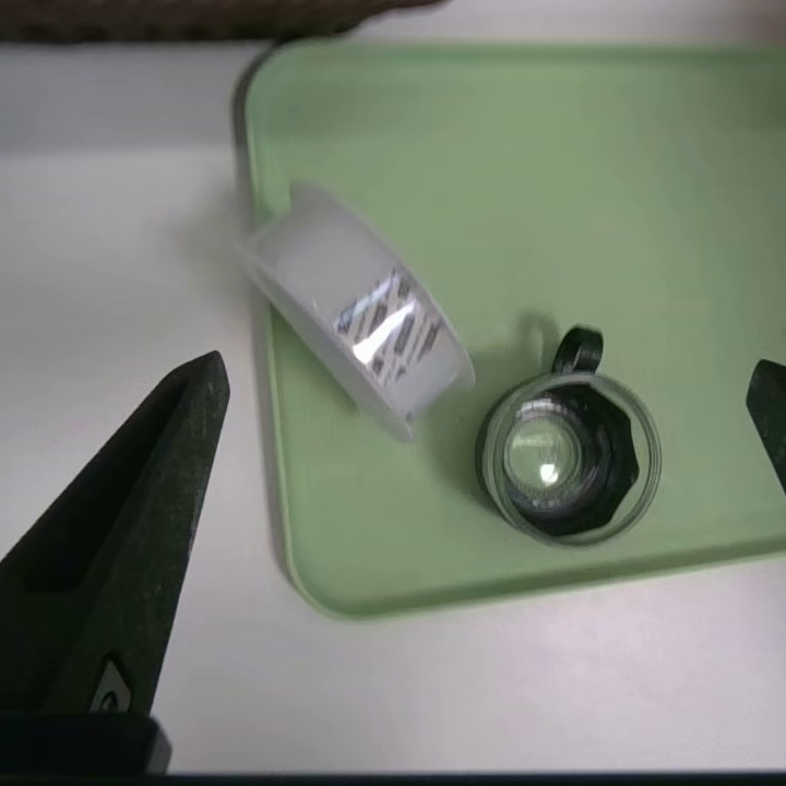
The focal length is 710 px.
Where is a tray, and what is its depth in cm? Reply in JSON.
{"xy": [715, 219], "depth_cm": 37.5}
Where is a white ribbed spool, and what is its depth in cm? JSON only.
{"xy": [360, 312], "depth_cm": 23.6}
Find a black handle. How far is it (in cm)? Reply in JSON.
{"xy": [579, 352], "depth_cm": 32.2}
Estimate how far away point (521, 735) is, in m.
0.343
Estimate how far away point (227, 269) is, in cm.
32.5
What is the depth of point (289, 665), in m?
0.323
